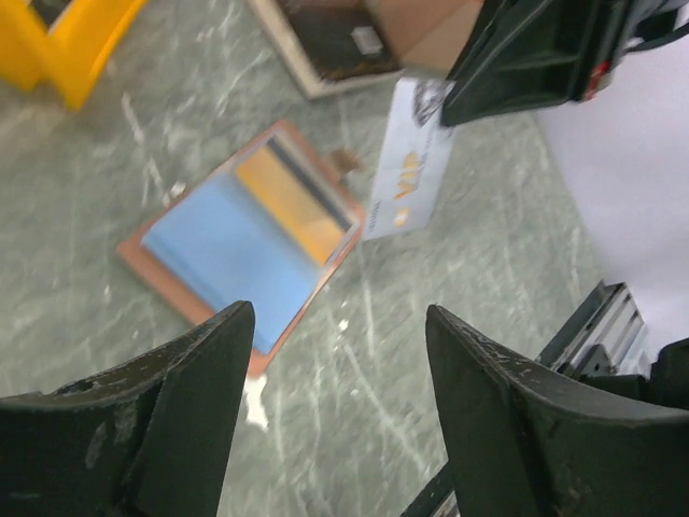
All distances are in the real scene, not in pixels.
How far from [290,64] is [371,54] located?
3.96 inches

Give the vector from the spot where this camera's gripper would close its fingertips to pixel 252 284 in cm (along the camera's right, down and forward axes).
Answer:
(-5.6, -0.4, 10.5)

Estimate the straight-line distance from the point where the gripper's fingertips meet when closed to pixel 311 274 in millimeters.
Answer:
138

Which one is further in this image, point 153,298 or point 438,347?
point 153,298

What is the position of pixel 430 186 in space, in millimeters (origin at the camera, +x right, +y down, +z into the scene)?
(51, -44, 249)

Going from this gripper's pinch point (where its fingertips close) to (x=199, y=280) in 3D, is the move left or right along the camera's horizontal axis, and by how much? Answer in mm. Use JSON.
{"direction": "left", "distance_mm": 82}

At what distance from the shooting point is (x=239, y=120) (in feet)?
0.97

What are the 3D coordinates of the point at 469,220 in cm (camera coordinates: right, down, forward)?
(13.3, -4.3, 44.3)

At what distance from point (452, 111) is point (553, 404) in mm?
177

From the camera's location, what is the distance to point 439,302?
37.5 cm

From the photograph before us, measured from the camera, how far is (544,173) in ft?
1.98

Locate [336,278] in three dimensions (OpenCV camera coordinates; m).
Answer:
(-0.005, 0.013, 0.309)

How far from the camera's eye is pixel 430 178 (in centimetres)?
24.5

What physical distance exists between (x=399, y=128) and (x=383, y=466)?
222 millimetres

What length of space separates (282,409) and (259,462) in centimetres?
3.2

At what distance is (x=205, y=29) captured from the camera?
0.980 ft

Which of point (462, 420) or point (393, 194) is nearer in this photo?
point (462, 420)

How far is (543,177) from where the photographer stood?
598mm

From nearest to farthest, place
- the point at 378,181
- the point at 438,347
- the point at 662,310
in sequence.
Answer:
the point at 438,347, the point at 378,181, the point at 662,310

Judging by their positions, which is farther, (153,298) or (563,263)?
(563,263)

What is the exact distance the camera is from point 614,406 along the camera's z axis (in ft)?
0.23

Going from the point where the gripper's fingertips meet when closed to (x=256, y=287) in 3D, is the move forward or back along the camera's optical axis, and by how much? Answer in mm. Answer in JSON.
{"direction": "forward", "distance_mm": 106}

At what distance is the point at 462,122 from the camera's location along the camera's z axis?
220 millimetres

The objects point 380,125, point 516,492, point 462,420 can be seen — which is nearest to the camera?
point 516,492

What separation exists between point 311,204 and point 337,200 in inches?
1.05

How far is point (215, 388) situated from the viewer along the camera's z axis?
0.351 feet

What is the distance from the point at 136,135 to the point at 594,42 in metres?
0.26
